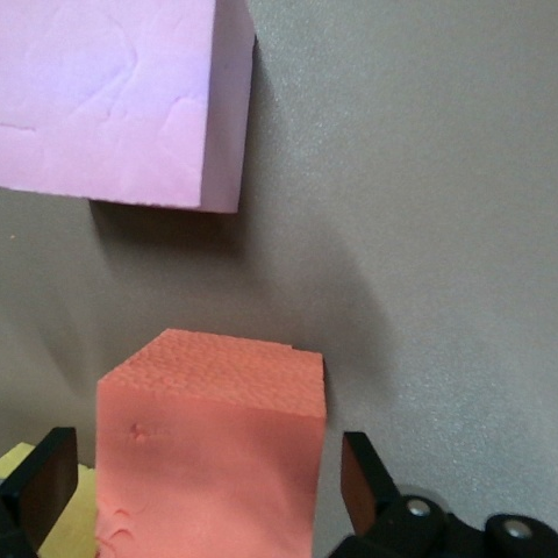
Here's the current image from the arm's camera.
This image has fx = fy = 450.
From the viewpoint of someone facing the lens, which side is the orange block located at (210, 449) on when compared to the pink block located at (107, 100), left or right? Left.
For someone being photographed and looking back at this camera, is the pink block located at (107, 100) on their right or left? Right.
